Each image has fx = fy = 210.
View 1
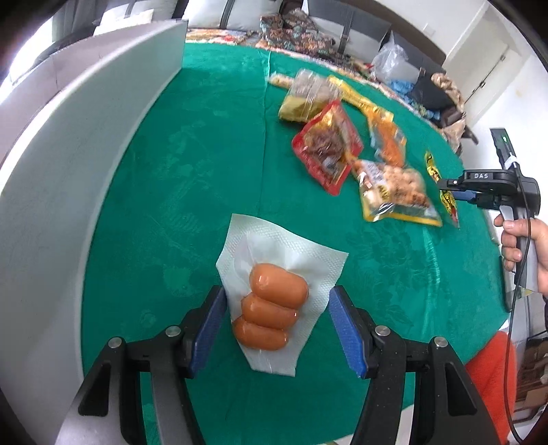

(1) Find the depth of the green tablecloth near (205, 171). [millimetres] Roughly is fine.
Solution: 178 millimetres
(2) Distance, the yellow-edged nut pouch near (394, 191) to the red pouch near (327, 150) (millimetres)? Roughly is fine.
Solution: 89 millimetres
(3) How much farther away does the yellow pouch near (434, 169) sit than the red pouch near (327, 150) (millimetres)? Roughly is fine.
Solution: 46 millimetres
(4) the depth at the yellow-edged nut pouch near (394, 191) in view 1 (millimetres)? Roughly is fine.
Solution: 210 millimetres
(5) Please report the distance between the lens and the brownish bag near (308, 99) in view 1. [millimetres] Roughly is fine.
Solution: 223 millimetres
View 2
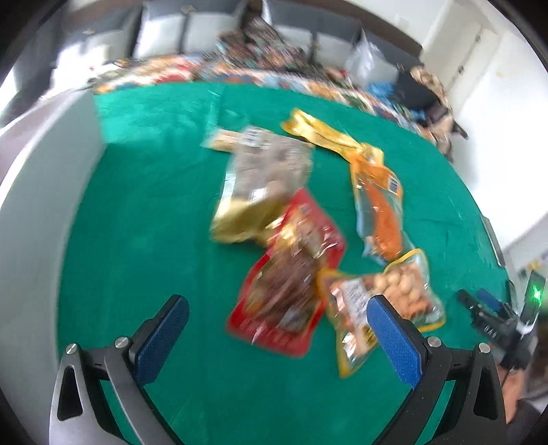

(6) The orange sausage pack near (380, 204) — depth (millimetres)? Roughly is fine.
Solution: 232 millimetres
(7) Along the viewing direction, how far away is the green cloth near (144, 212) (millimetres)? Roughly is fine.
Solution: 170 millimetres
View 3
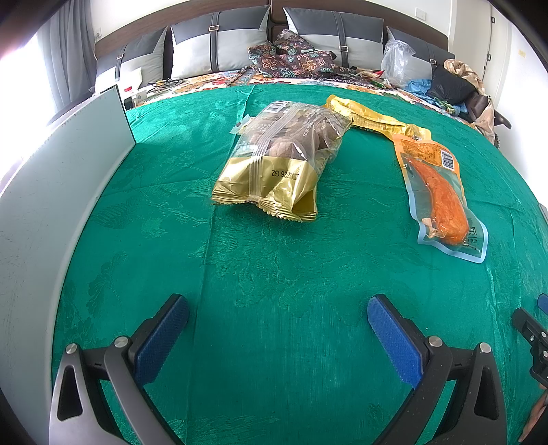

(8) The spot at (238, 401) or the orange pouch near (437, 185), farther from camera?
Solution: The orange pouch near (437, 185)
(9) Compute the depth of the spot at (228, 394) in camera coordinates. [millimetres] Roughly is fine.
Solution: 84 millimetres
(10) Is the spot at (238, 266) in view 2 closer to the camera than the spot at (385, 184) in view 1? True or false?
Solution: True
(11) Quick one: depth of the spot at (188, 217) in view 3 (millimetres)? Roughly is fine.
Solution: 152 millimetres
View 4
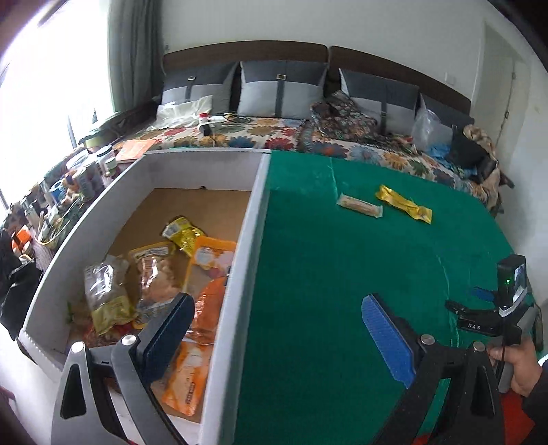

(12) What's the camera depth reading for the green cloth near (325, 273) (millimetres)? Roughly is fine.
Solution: 326 millimetres
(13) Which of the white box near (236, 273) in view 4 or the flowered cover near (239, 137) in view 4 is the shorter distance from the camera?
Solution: The white box
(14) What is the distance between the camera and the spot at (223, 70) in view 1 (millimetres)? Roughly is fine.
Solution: 285 millimetres
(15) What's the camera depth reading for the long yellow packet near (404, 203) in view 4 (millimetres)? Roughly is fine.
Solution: 456 millimetres
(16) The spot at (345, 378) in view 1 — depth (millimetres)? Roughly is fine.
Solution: 133 millimetres
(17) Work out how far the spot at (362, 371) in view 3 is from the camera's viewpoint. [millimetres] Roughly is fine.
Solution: 90 millimetres
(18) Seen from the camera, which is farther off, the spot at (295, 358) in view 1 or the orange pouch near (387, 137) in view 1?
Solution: The orange pouch near (387, 137) in view 1
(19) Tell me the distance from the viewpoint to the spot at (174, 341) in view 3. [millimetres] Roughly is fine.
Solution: 87 millimetres
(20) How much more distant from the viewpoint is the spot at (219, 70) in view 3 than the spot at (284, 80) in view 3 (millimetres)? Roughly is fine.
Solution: 162 millimetres
